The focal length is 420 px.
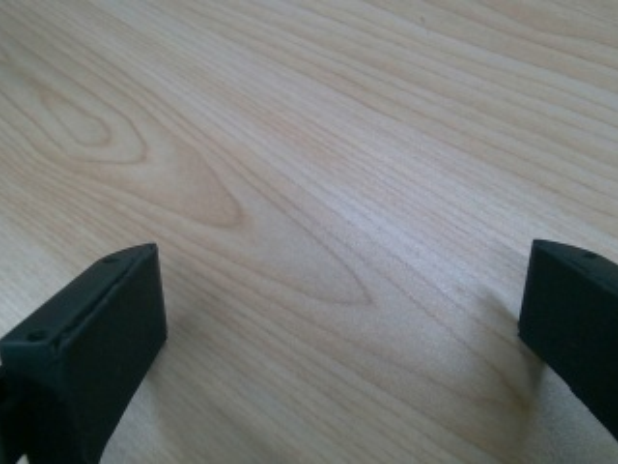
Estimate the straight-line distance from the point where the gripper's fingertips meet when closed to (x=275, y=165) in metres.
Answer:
0.034

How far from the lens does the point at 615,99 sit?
0.134 meters

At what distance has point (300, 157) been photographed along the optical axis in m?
0.122

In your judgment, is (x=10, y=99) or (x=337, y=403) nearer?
(x=337, y=403)

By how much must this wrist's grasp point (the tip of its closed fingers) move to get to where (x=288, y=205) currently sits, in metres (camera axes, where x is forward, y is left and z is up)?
(0.002, 0.014, 0.016)

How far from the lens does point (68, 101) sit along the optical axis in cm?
13.1

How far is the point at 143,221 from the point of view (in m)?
0.112

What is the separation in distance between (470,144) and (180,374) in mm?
101

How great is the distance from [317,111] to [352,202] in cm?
3.4

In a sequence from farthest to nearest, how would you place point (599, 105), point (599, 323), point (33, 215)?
1. point (599, 105)
2. point (33, 215)
3. point (599, 323)

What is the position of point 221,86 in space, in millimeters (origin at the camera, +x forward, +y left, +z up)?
(135, 28, 47)

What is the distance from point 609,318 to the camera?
0.067 m

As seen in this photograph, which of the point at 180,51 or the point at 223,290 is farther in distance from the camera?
the point at 180,51

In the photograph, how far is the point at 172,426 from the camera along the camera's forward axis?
8.9 cm

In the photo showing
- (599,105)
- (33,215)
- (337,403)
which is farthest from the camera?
(599,105)

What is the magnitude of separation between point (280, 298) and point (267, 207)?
2.6 cm

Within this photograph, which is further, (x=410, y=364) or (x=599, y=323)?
(x=410, y=364)

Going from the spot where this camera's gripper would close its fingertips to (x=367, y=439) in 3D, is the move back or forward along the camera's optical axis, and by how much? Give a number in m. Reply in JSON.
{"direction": "back", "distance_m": 0.024}

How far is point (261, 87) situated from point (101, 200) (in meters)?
0.060

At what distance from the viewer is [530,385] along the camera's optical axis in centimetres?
9.3

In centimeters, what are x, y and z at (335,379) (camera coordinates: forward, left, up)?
(9.4, -0.6, -3.3)

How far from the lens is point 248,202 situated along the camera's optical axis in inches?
4.52

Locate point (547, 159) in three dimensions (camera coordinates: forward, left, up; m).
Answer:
(0.123, -0.070, 0.021)

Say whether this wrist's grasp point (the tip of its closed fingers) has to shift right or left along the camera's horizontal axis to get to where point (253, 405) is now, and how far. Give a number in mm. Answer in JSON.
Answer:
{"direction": "left", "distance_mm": 21}

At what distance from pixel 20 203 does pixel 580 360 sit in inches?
5.38

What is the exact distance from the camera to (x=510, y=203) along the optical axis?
11.5 centimetres

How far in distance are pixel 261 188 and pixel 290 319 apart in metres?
0.038
